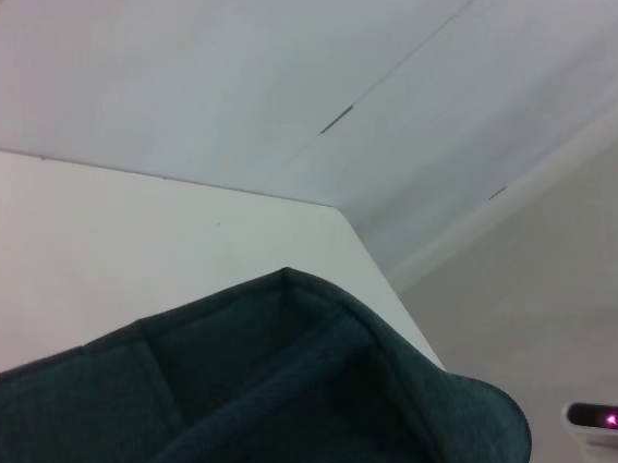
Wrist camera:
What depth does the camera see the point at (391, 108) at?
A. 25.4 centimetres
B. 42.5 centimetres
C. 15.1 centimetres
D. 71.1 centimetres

D

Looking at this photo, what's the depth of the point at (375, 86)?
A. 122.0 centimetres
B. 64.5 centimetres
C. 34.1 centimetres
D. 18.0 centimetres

B

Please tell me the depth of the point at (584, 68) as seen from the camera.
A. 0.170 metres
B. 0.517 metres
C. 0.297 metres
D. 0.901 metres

D

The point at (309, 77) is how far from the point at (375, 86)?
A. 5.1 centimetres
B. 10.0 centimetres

B

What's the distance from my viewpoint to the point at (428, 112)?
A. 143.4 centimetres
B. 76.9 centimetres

B

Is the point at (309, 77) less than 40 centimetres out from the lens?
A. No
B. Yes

A

